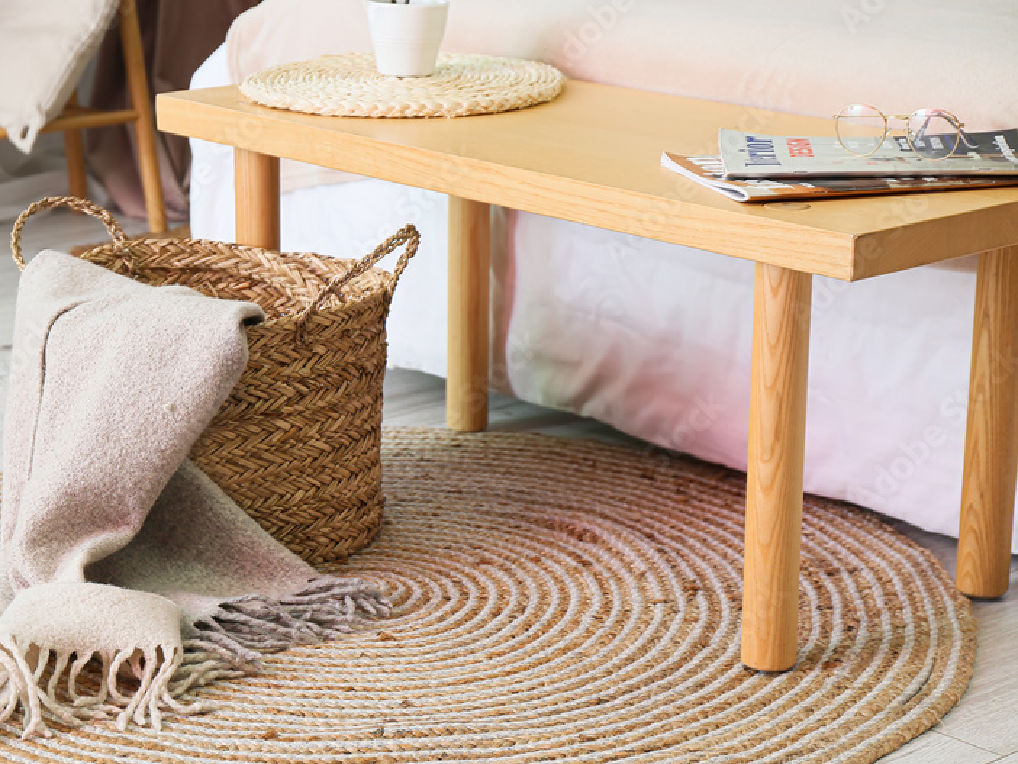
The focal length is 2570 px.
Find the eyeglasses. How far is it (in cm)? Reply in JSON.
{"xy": [920, 131], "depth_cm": 260.8}
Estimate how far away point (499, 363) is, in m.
3.34
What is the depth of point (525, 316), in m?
3.28
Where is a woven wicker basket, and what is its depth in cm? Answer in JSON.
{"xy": [284, 377], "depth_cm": 273.2}
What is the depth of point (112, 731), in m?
2.47
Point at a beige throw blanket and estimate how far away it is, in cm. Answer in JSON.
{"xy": [115, 526], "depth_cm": 266.0}
